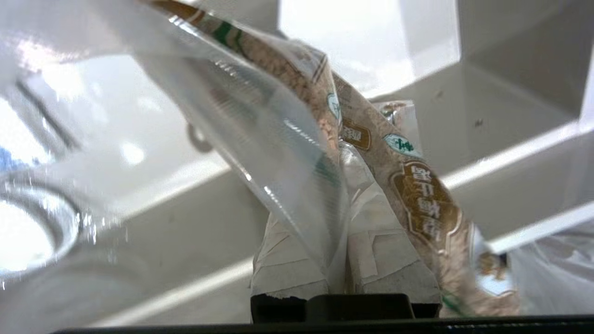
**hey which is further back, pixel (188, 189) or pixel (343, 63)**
Pixel (188, 189) is farther.

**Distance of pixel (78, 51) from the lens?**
Pixel (78, 51) sits about 26.2 centimeters away.

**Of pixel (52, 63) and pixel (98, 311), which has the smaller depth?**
It looks like pixel (52, 63) is nearer.

